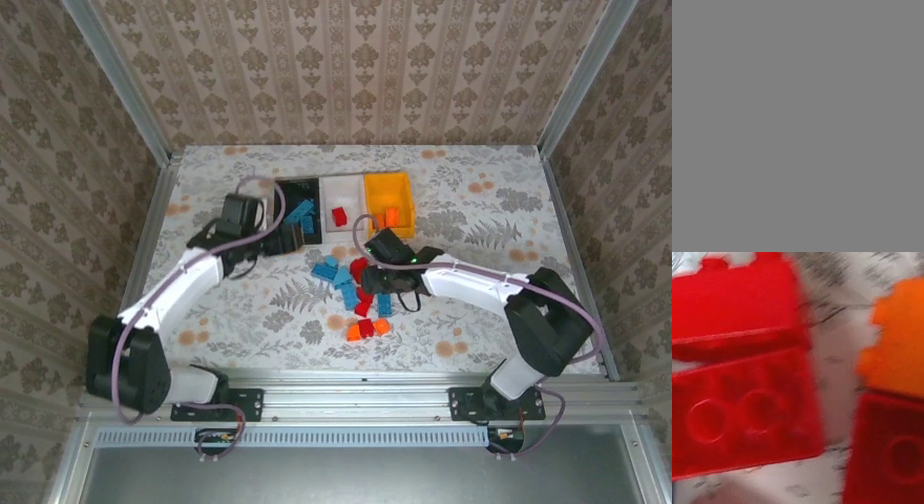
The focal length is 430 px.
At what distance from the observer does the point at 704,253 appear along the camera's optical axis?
158 mm

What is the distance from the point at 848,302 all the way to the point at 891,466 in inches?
2.29

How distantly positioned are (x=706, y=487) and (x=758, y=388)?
46 mm

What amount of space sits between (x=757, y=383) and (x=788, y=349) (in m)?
0.014

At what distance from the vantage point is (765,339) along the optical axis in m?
0.125

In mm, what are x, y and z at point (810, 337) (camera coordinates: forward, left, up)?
(147, -4, 13)

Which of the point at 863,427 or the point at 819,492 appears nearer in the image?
the point at 863,427

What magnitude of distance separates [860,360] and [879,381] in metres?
0.012

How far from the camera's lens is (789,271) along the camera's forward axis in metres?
0.118

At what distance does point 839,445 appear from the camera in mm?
141

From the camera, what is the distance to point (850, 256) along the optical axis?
148 mm

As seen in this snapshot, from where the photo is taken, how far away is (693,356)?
143mm

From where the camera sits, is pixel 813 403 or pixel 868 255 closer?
pixel 813 403

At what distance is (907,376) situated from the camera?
114 mm

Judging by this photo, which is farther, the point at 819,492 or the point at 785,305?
the point at 819,492

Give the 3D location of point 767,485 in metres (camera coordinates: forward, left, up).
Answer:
(0.144, 0.010, -0.037)

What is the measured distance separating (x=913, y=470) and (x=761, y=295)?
2.48 inches

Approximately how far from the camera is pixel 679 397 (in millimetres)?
130

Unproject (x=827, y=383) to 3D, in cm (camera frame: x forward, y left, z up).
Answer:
(14.5, -1.0, -0.2)

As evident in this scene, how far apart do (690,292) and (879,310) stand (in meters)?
0.054

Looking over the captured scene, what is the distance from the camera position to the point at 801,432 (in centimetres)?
12.0
